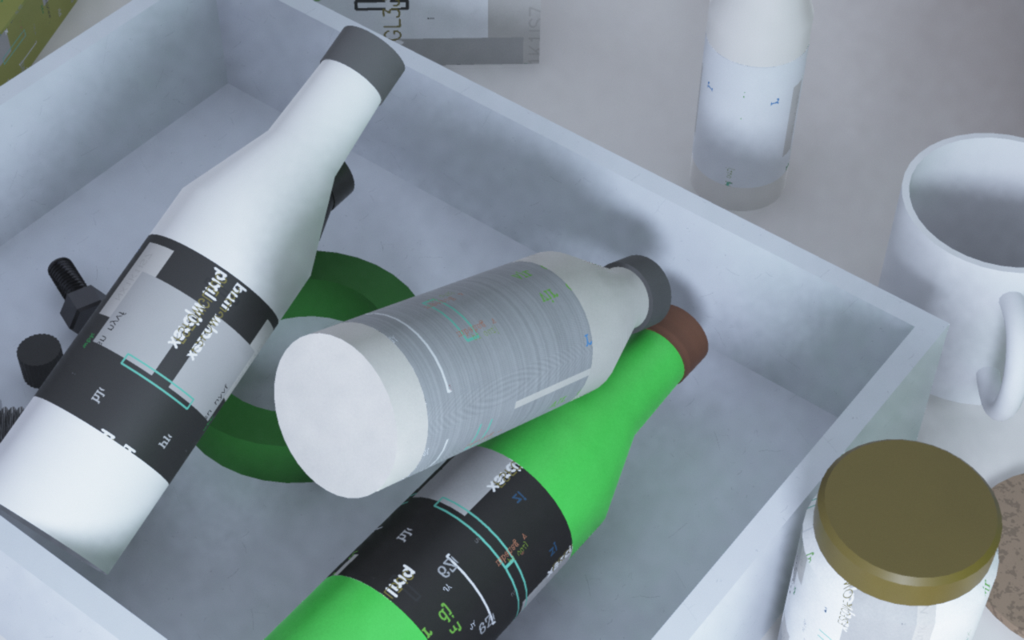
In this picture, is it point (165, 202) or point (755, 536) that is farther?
point (165, 202)

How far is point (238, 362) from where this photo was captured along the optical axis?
26.08 inches

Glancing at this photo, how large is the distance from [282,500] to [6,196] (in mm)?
207

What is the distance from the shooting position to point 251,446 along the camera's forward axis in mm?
704

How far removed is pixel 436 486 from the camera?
64.8 centimetres

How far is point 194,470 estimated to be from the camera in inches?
28.45

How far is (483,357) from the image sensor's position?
23.70 inches

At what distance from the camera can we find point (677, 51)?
0.918m

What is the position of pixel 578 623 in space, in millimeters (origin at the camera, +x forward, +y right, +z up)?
(674, 25, -117)

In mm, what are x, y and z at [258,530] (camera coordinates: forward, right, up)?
(702, -101, -84)

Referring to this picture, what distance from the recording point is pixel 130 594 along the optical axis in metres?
0.681

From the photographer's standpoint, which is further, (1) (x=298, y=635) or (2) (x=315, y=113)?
(2) (x=315, y=113)

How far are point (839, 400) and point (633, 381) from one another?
9.8 centimetres

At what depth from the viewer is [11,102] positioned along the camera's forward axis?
773mm

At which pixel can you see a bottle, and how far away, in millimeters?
(500, 512), 638 millimeters

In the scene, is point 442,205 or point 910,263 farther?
point 442,205

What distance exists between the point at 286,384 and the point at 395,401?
4.9 cm

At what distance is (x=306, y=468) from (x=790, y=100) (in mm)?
313
